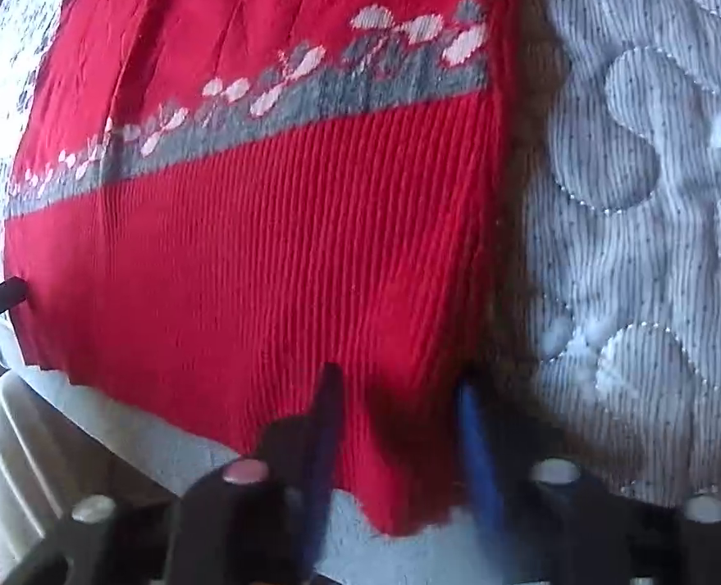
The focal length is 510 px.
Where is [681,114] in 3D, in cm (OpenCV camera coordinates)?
(7.0, -3.8, 8.9)

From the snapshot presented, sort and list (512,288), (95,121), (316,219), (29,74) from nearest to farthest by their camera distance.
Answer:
(512,288)
(316,219)
(95,121)
(29,74)

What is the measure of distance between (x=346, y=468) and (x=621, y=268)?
3.53 inches

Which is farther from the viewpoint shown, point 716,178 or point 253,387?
point 253,387

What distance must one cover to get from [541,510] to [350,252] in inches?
3.29

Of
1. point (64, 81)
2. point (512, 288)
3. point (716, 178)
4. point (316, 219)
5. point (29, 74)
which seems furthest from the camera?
point (29, 74)

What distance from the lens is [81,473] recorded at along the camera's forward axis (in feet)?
1.200

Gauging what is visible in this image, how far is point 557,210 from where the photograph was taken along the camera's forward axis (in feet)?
0.347

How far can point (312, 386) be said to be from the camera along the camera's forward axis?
0.144 m

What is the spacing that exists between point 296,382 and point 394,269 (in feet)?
0.156

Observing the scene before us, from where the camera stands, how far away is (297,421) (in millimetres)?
98

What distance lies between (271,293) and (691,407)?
0.385ft

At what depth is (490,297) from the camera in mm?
114

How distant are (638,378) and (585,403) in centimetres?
1.3

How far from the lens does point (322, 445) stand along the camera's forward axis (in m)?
0.093

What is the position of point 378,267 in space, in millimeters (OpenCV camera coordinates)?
(5, -6, 128)

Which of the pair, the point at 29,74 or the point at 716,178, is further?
the point at 29,74

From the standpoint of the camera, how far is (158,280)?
0.628 ft

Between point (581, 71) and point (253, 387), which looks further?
point (253, 387)

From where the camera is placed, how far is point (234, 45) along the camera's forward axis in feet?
0.579

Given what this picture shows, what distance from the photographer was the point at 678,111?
3.52 inches

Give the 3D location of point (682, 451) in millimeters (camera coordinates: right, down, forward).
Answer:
(67, 35, 88)

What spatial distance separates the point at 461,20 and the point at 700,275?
0.086 metres
